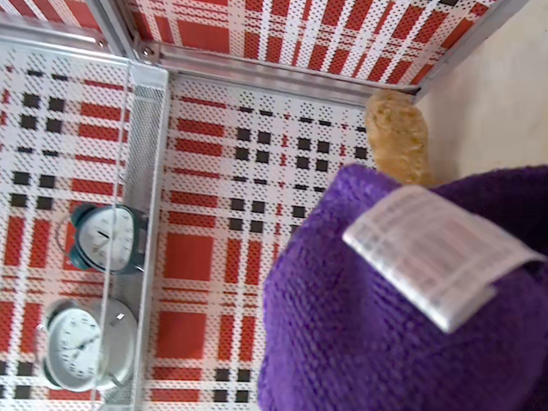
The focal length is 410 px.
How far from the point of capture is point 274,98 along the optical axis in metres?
0.721

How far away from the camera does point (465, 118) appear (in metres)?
0.504

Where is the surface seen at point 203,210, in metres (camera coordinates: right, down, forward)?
(-0.107, 0.010, 0.687)

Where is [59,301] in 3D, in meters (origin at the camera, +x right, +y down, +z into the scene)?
(-0.296, 0.130, 0.615)

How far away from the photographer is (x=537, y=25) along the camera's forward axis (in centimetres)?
39.3

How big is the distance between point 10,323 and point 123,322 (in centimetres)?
18.7

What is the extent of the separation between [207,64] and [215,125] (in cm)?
8.6

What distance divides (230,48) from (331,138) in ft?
0.677

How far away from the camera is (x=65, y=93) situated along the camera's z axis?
0.703 meters

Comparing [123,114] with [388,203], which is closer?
[388,203]

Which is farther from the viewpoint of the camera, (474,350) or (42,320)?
(42,320)

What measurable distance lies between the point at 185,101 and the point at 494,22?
459 mm

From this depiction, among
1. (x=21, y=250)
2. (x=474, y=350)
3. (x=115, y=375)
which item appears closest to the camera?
(x=474, y=350)

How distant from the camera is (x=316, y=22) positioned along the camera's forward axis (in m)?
0.575

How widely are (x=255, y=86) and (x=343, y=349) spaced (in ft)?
2.210

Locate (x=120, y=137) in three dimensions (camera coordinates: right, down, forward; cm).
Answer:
(-23.0, -9.4, 69.0)

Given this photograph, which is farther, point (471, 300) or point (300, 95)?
point (300, 95)

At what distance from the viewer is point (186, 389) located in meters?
0.647

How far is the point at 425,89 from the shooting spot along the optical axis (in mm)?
636

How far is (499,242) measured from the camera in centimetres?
6.3

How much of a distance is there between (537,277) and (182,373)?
66.1 centimetres

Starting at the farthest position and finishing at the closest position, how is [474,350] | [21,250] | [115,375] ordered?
[21,250] → [115,375] → [474,350]

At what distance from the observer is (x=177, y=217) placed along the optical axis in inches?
26.82
